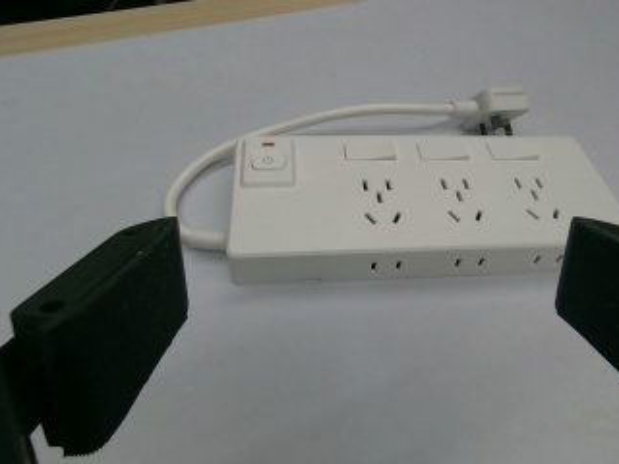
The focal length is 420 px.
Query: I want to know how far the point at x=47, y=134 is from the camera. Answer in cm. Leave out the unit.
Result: 28.5
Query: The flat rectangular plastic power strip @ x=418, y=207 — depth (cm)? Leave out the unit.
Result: 21.6
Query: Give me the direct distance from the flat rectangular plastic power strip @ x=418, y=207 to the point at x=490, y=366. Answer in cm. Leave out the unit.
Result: 8.5
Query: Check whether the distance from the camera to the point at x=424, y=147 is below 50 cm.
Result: Yes.
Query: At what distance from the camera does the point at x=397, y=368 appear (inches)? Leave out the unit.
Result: 7.4
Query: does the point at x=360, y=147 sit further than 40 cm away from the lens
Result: No.
